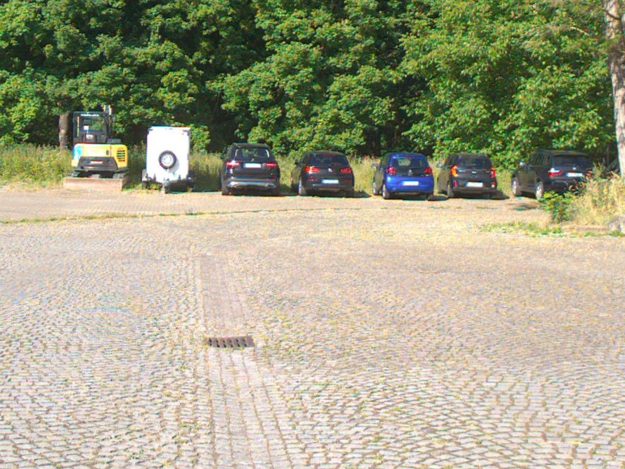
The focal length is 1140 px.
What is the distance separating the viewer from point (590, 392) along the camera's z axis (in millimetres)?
7723

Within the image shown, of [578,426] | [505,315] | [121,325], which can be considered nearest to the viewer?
[578,426]

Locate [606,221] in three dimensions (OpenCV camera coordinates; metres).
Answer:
(5.78, -0.27, 23.15)

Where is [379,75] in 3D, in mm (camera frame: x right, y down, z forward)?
(2856, -6476, 48778)

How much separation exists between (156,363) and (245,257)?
8.66 meters

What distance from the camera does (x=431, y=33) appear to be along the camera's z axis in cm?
4819

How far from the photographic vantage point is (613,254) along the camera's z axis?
16709 mm

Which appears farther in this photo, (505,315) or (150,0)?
(150,0)

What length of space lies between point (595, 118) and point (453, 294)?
1412 inches

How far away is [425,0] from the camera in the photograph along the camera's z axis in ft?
168

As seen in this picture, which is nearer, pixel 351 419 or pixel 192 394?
pixel 351 419

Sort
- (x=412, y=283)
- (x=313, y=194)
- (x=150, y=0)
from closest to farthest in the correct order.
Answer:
(x=412, y=283) → (x=313, y=194) → (x=150, y=0)

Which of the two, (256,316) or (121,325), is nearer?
(121,325)

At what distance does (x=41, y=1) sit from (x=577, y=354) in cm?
4237

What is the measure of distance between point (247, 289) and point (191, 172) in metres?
25.3

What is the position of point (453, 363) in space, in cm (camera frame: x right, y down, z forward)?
(108, 94, 901)

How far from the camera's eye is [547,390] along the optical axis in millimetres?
7732

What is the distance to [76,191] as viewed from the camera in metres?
36.8

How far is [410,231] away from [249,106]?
36.6 metres

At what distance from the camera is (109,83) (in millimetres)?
46509

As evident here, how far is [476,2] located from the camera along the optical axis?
49896 mm

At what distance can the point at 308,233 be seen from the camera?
2234cm

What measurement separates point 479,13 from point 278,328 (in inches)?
1480
